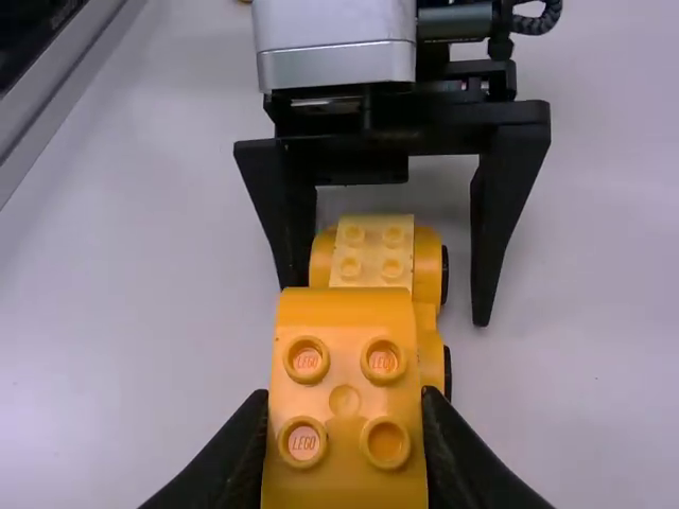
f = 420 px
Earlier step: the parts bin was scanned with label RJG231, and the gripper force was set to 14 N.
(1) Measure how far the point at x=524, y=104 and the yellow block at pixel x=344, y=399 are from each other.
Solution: 121 millimeters.
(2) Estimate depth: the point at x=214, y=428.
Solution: 171 millimeters.
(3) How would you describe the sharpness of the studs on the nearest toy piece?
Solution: Reasonably sharp and legible
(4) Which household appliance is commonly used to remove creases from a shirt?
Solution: A clothes iron
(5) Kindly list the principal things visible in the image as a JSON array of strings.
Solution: ["orange-yellow toy brick", "orange-yellow toy piece with a paler studded top", "black gripper fingers", "black and silver robotic gripper", "dark cable", "pale tabletop", "dark object with a grey edge"]
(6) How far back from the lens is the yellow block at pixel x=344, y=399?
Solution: 85 millimeters.
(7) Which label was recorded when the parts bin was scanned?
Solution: RJG231
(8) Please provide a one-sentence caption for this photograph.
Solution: A gripper holds a studded toy brick in front of a second robotic gripper on a pale surface.
